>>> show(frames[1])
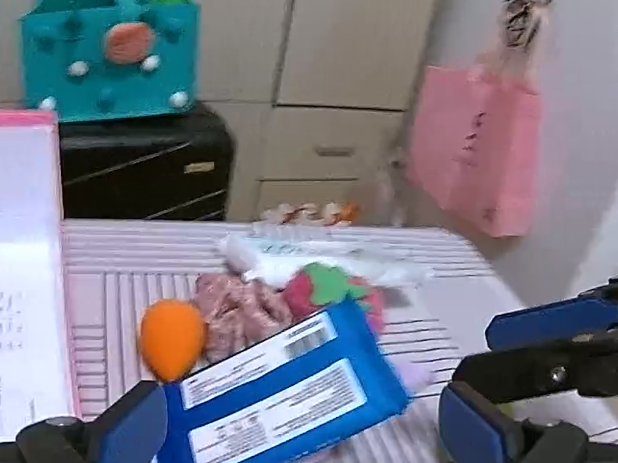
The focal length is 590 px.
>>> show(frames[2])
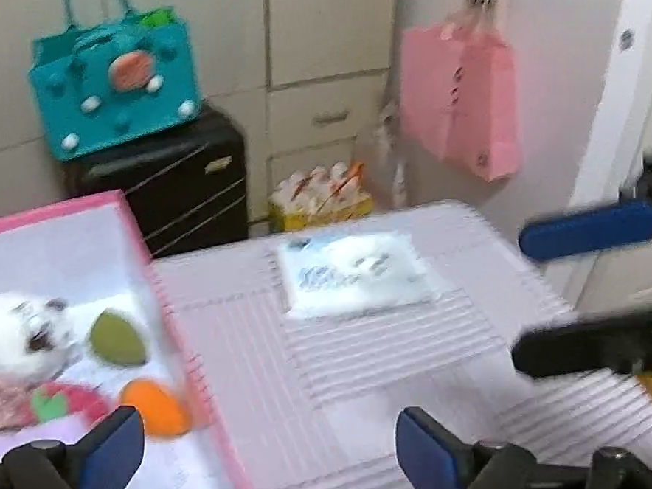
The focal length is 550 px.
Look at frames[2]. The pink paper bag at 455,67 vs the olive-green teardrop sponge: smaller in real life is the olive-green teardrop sponge.
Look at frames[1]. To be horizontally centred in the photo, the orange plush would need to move right.
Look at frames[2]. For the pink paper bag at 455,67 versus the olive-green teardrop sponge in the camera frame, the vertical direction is up.
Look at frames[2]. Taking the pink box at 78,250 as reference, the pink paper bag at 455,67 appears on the right side in the photo.
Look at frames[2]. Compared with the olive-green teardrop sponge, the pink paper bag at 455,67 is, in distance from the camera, farther.
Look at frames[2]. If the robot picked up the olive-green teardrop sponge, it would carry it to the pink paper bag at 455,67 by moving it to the right in the frame.
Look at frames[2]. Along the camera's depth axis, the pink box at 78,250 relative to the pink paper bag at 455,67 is closer.
